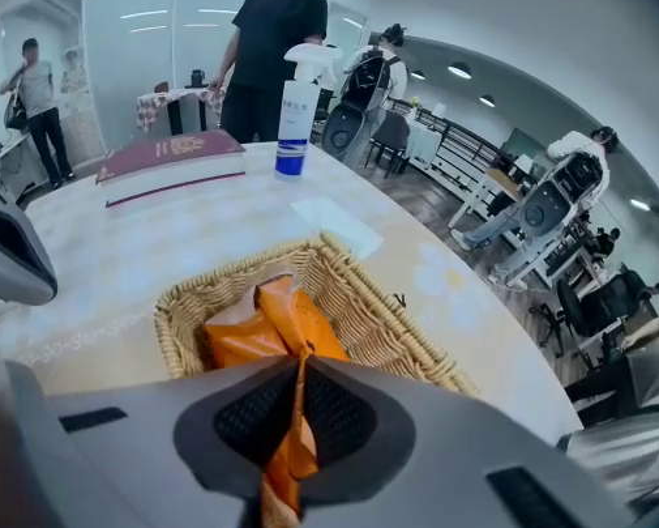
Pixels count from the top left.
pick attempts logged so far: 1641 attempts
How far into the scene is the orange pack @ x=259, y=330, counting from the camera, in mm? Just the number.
121
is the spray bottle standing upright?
yes, the spray bottle is standing upright.
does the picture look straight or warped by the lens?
warped, like a fisheye lens
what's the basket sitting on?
a pale, lightly patterned tabletop
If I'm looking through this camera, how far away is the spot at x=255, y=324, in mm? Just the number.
122
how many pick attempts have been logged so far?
1641 attempts
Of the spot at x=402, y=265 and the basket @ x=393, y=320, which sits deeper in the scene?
spot at x=402, y=265
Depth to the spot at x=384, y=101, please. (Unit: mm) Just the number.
1321
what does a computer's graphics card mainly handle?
rendering images and video
